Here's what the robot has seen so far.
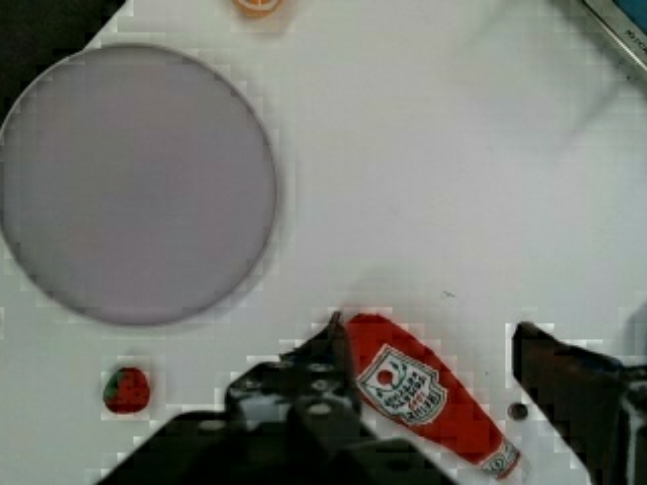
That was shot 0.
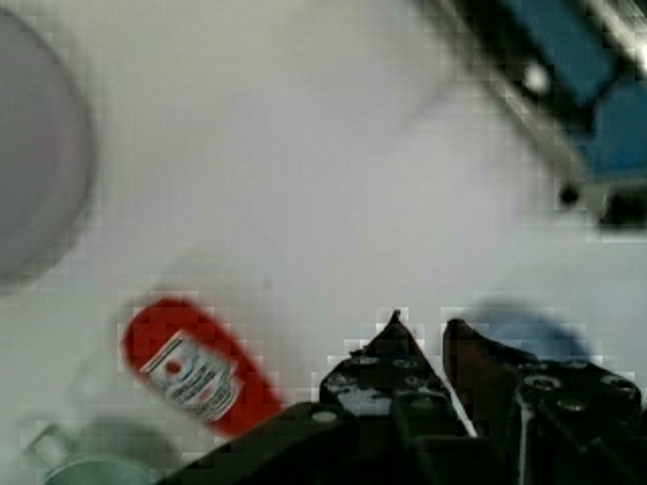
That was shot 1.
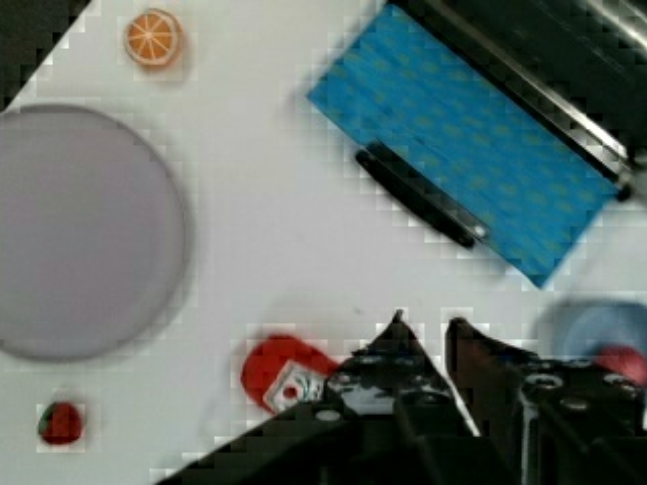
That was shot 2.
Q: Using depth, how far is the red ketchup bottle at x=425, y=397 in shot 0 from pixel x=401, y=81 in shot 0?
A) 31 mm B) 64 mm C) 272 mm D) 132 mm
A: C
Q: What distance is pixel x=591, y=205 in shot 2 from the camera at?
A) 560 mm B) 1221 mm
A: A
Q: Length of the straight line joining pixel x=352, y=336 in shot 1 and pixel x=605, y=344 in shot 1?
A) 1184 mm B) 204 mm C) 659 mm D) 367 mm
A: B
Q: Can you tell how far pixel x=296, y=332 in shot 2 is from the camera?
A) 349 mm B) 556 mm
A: B
